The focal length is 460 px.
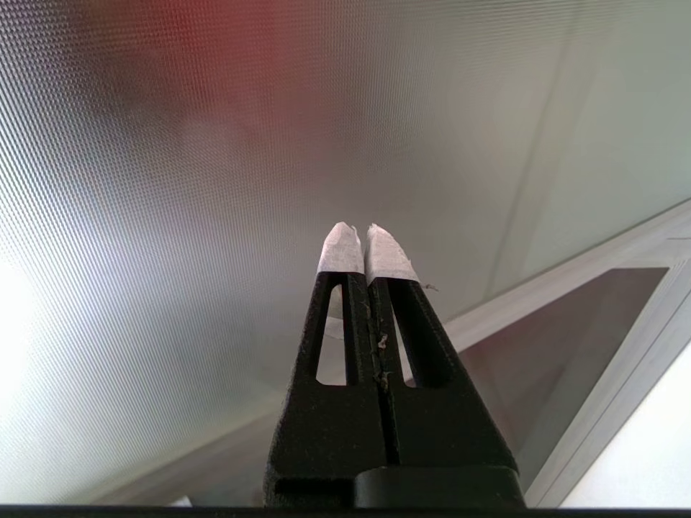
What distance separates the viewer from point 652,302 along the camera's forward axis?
465 millimetres

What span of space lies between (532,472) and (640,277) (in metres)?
0.401

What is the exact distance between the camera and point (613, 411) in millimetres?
593

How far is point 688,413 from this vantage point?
0.513 m

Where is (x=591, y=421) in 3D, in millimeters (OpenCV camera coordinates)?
(316, 209, 609)

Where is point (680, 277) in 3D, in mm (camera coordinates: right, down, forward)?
(311, 17, 444)

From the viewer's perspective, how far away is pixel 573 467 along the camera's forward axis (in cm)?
69.1

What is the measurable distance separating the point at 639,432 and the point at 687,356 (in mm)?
134

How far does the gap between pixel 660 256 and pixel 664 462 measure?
0.918 feet

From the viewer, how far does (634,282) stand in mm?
449

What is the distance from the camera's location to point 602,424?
24.16 inches

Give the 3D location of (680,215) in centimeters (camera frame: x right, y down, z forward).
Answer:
(27.7, -3.6, 39.6)

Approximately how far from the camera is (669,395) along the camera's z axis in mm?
539

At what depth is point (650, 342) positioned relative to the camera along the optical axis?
50.7 centimetres

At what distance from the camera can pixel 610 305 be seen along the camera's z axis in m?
0.468
